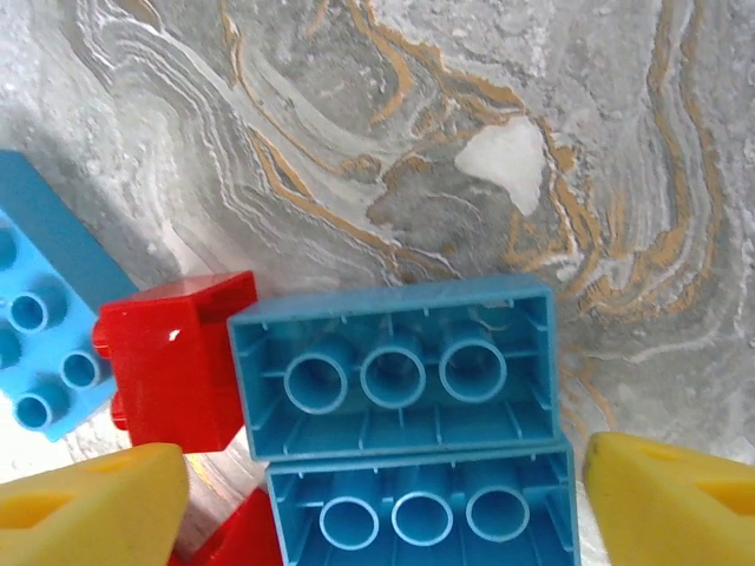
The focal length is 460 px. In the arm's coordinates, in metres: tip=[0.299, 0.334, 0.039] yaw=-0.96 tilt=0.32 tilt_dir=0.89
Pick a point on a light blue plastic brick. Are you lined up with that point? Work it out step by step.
Light blue plastic brick: pixel (488, 507)
Where the gripper would land: (384, 457)
Error right in the picture ≈ 0.022 m
Error up in the picture ≈ -0.013 m
Picture right, in the arm's axes = (cos(yaw), sin(yaw)) = (cos(-0.96), sin(-0.96)) = (0.574, -0.819)
Picture up, in the arm's axes = (-sin(yaw), cos(yaw)) = (0.819, 0.574)
Move = error right × picture right + error up × picture up = 0.022 × (0.574, -0.819) + (-0.013) × (0.819, 0.574) = (0.002, -0.025) m
Goal = tip + move = (0.299, 0.334) + (0.002, -0.025) = (0.301, 0.309) m
Length of the move = √(0.002² + (-0.025)²) = 0.025 m
Lined up (within 0.02 m)? 0.025 ≥ 0.02, so no
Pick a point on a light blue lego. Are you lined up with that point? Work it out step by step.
Light blue lego: pixel (428, 366)
Where the gripper would land: (384, 457)
Error right in the picture ≈ 0.010 m
Error up in the picture ≈ 0.018 m
Picture right, in the arm's axes = (cos(yaw), sin(yaw)) = (cos(-0.96), sin(-0.96)) = (0.574, -0.819)
Picture up, in the arm's axes = (-sin(yaw), cos(yaw)) = (0.819, 0.574)
Move = error right × picture right + error up × picture up = 0.010 × (0.574, -0.819) + 0.018 × (0.819, 0.574) = (0.020, 0.002) m
Goal = tip + move = (0.299, 0.334) + (0.020, 0.002) = (0.319, 0.336) m
Length of the move = √(0.020² + 0.002²) = 0.02010 m
Lined up (within 0.02 m)? 0.02010 ≥ 0.02, so no
